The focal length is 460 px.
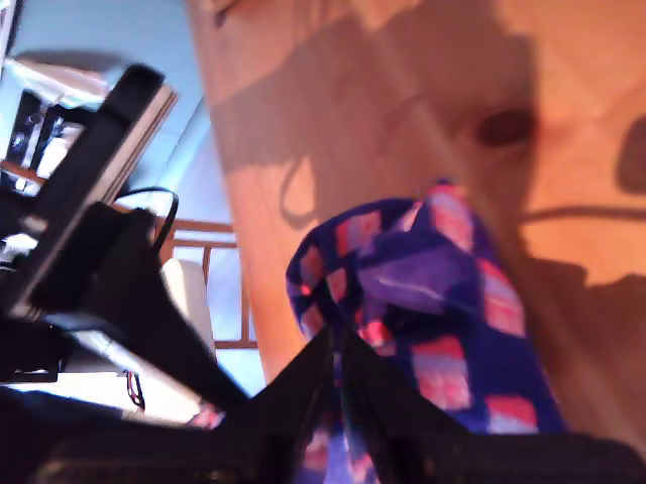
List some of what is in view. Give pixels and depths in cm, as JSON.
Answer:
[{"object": "socks", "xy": [435, 301], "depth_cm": 13.4}]

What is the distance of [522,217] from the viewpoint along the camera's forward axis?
0.563ft

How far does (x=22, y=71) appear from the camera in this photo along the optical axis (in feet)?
6.235

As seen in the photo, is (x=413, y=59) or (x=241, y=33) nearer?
(x=413, y=59)

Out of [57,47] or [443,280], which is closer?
[443,280]

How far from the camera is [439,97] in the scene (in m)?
0.213

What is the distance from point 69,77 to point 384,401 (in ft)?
7.629

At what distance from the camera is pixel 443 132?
0.208 metres

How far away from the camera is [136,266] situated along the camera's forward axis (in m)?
0.112

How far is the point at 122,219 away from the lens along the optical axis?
0.379ft

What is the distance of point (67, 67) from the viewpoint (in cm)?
195.6

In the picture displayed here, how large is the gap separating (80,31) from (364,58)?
204.3 centimetres

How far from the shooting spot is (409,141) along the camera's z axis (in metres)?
0.223

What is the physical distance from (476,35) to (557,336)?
0.132 metres

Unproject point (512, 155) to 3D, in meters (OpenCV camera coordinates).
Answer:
(0.071, -0.034, 0.179)

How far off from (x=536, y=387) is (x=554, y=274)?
4.5 centimetres

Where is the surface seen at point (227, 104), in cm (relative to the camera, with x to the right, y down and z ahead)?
(-8.8, -12.0, 39.9)

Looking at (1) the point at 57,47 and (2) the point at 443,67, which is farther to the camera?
(1) the point at 57,47
